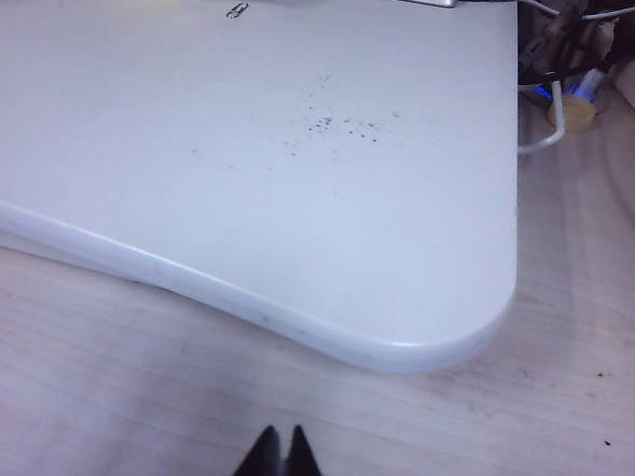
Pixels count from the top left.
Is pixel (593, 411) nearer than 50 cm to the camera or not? yes
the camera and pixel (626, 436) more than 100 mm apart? yes
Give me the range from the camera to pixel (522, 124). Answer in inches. Depth: 14.5 in.
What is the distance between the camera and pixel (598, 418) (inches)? I'd say 8.1 in.
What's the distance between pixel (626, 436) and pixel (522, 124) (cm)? It's about 24.0 cm.
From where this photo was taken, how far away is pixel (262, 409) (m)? The depth is 0.203 m.
